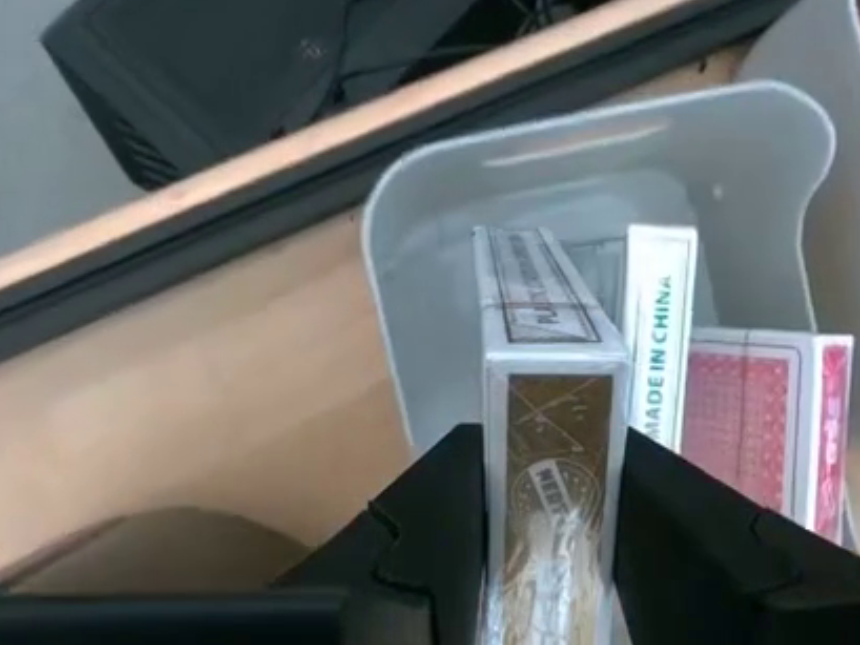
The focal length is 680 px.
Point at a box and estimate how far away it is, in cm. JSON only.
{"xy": [556, 351], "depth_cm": 8.5}
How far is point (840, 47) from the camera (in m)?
0.199
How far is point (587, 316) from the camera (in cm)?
9.9
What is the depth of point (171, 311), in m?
0.244
